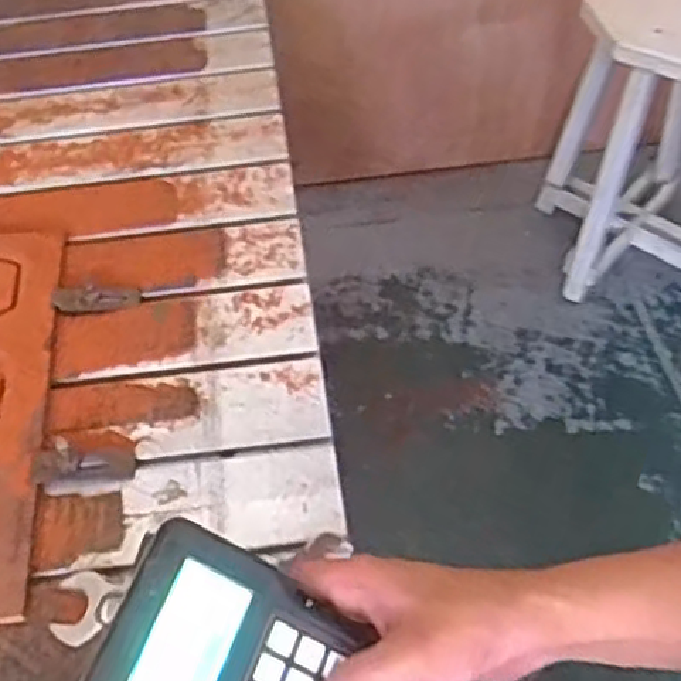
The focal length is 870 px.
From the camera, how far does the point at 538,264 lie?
189.2 centimetres

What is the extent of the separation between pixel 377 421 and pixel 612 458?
0.43 m

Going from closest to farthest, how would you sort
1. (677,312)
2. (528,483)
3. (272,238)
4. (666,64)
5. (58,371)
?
(58,371)
(272,238)
(666,64)
(528,483)
(677,312)

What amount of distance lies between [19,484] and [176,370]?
19.0 cm

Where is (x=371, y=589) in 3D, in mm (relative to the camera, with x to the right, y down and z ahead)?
(14, 125, 487)

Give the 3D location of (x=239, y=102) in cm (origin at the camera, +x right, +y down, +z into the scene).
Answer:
(-14.0, -33.2, 116.7)

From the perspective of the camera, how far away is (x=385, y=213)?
82.85 inches

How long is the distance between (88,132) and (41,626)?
2.139 feet

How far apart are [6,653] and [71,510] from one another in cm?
12.6

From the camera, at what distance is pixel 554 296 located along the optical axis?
6.134 feet

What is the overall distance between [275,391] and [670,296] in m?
1.23

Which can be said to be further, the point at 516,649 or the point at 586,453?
the point at 586,453

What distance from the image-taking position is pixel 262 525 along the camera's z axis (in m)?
0.84

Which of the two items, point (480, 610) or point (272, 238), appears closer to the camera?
point (480, 610)

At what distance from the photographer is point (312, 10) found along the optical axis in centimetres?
181.1

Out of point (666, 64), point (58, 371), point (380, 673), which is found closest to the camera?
point (380, 673)

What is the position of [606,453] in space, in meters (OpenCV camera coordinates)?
(0.479, 0.192, 1.700)

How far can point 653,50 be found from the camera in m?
1.41

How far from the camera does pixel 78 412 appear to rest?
0.89m

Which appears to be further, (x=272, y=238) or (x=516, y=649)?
(x=272, y=238)

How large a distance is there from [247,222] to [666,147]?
1.24m

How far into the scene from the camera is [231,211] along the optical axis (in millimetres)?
1050

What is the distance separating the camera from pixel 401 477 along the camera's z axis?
5.384 ft
